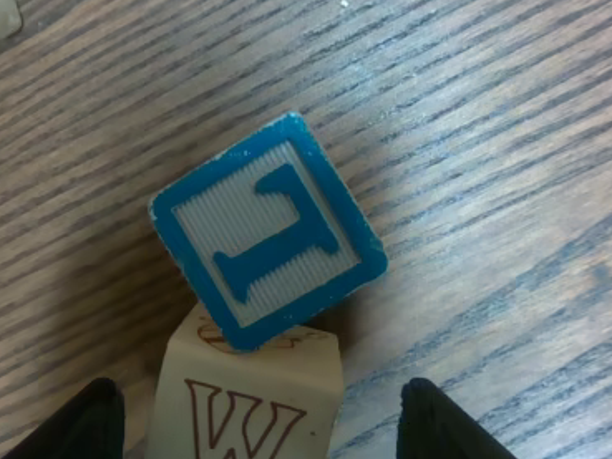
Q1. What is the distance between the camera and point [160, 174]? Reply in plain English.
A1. Depth: 11.5 centimetres.

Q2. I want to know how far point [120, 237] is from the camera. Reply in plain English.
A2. The camera is 11.6 centimetres from point [120, 237].

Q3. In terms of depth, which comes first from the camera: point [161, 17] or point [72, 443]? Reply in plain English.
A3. Point [72, 443] is nearer.

